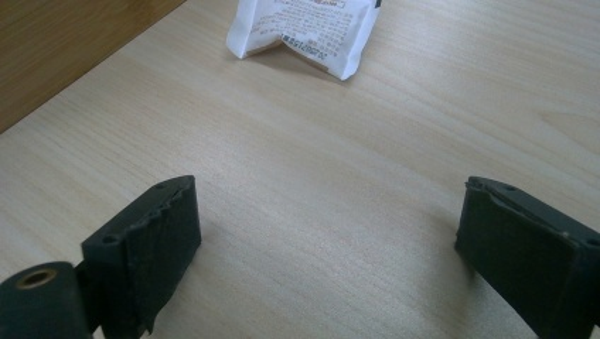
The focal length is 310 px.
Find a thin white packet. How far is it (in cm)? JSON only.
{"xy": [323, 27], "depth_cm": 13.1}
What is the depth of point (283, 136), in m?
0.12
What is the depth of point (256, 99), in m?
0.13
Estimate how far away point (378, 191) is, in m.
0.11
